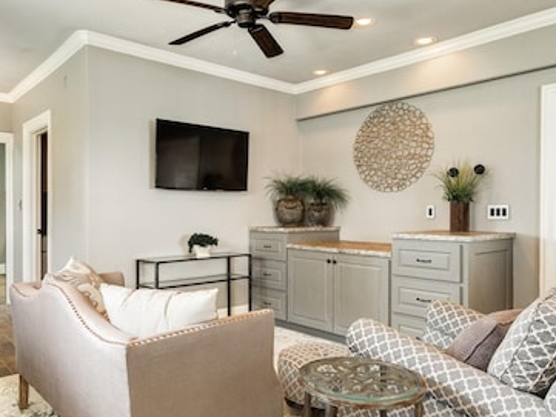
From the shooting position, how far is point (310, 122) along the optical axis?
533cm

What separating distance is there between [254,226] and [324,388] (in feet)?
11.6

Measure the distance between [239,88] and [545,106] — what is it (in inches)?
109

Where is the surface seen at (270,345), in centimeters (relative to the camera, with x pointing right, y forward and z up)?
(-3, 185, -56)

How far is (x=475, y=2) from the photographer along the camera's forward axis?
3226 mm

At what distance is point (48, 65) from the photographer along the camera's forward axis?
14.3 feet

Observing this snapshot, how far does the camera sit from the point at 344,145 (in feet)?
16.3

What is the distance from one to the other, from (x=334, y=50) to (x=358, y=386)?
3.33 m

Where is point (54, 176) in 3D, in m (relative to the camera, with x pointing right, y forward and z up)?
(-2.12, 4.32, 0.30)

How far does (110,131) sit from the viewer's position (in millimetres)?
3864

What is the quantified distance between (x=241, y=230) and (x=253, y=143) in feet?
3.06

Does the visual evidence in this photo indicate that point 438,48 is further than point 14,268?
No

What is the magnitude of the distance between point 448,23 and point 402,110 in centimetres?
100

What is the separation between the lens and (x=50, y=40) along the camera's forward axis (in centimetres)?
384

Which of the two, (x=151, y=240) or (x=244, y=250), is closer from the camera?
(x=151, y=240)

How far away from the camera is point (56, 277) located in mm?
2270

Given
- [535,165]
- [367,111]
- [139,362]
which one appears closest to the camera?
[139,362]

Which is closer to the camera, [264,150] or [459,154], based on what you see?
[459,154]

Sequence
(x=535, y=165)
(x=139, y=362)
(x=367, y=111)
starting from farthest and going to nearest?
1. (x=367, y=111)
2. (x=535, y=165)
3. (x=139, y=362)

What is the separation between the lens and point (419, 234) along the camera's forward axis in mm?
3497

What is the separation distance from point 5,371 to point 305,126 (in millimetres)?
3786

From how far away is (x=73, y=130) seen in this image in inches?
156

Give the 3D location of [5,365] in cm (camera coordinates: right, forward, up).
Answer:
(-201, 330, -116)
